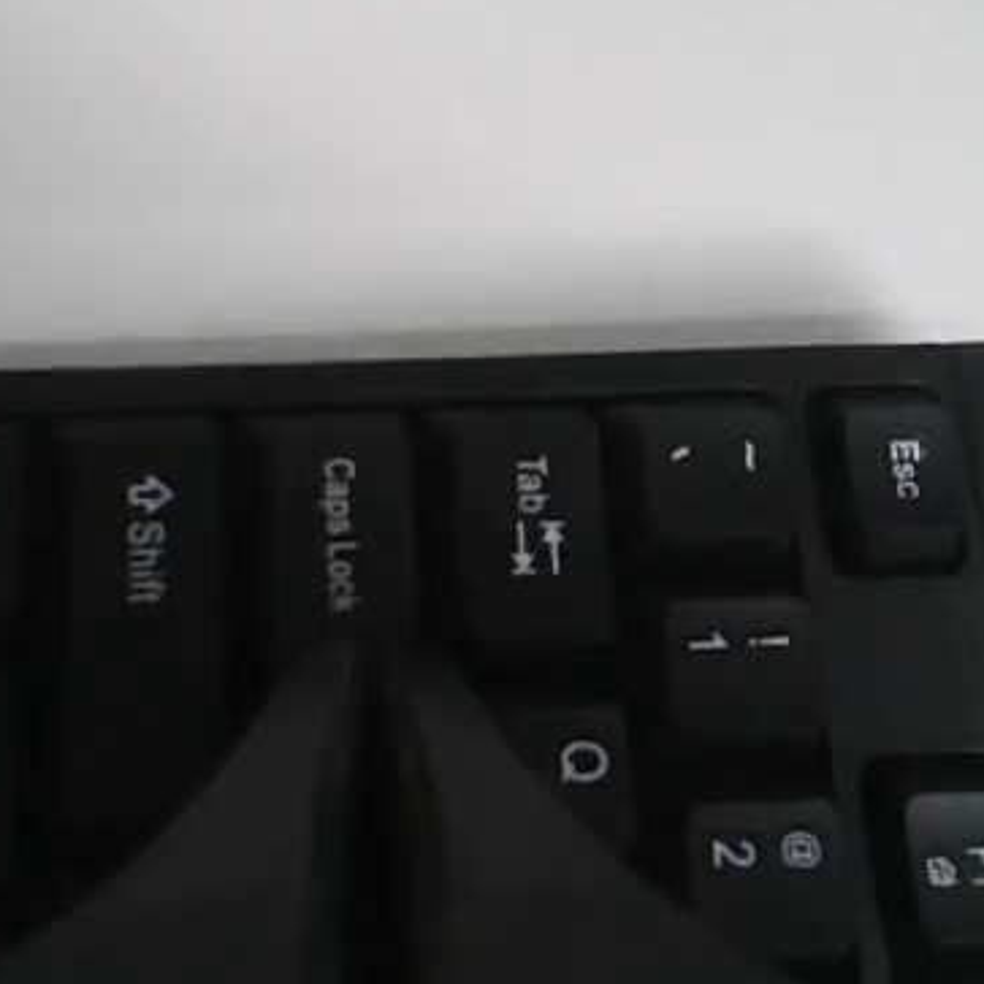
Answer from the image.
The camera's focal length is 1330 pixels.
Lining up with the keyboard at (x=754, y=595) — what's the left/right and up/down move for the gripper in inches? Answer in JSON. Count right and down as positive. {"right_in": 1.5, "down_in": -0.5}
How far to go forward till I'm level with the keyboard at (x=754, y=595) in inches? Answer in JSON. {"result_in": 0.6}
